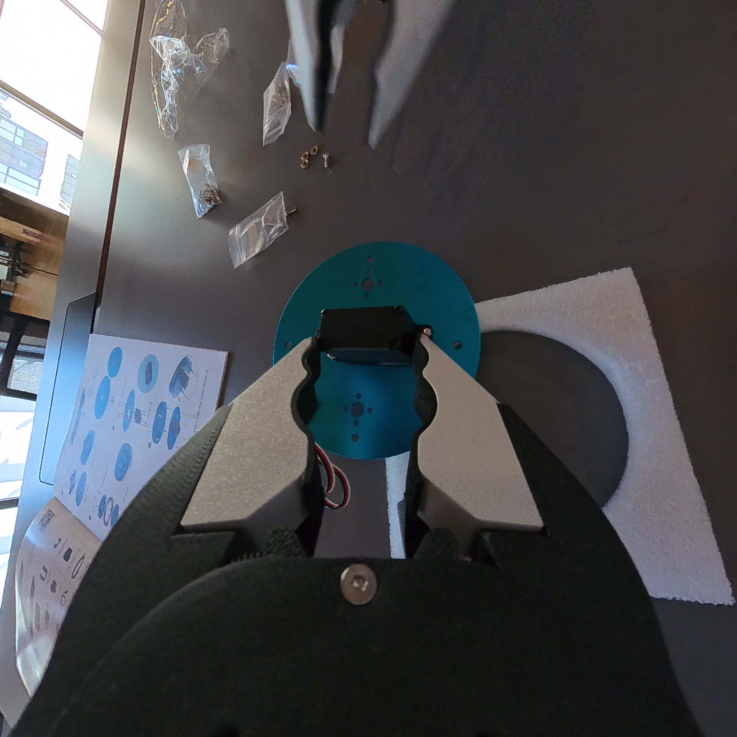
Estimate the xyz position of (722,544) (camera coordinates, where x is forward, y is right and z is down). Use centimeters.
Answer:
(10.9, 12.5, 6.2)

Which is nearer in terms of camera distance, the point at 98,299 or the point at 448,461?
the point at 448,461

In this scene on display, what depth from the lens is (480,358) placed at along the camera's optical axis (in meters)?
0.159

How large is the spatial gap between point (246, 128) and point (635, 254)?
333 mm

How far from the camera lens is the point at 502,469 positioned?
0.073 meters

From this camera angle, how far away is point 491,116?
0.174 meters

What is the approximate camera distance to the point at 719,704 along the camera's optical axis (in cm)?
10.4

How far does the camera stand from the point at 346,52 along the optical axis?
0.239m

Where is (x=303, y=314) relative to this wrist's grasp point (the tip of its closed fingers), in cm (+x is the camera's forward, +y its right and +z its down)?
(3.4, -3.9, -1.8)

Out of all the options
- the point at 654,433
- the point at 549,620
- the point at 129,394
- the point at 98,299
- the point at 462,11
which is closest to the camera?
the point at 549,620

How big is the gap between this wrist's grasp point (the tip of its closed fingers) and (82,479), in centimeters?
40.6

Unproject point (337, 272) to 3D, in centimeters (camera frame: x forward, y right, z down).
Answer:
(18.2, -1.8, -5.7)

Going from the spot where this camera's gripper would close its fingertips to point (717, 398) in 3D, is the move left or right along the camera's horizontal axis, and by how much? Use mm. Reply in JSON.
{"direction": "right", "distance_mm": 131}

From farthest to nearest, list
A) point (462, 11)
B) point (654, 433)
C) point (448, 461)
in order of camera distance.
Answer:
point (462, 11) → point (654, 433) → point (448, 461)

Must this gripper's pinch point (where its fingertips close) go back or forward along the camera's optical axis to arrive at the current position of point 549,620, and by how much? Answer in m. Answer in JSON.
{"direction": "back", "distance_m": 0.107}

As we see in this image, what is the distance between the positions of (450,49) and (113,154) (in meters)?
0.522

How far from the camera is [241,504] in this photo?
66 millimetres

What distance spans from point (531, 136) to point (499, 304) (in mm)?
92

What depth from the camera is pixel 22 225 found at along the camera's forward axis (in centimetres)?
450.6

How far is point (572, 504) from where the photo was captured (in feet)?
0.216

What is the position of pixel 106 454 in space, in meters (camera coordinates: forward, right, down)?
(0.337, -0.286, 0.094)

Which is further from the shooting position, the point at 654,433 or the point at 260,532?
the point at 654,433

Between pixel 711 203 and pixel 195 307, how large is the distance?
1.140 feet

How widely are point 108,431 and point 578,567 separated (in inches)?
17.21

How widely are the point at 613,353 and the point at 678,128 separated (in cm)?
10.2

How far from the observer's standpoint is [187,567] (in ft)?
0.184

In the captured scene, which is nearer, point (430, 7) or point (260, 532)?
point (260, 532)
